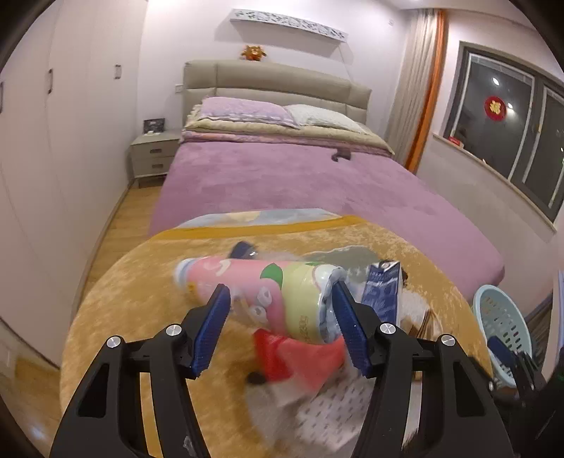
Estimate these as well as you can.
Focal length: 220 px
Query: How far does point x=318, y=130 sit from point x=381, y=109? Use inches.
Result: My estimate is 56 inches.
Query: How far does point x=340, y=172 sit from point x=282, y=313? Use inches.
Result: My estimate is 45 inches.
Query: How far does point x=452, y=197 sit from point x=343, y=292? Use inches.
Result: My estimate is 92 inches.
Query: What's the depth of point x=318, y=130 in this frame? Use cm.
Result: Somewhere near 148 centimeters.
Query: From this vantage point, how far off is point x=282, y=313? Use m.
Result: 0.12 meters, roughly.
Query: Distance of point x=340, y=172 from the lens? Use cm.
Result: That's 115 centimeters.
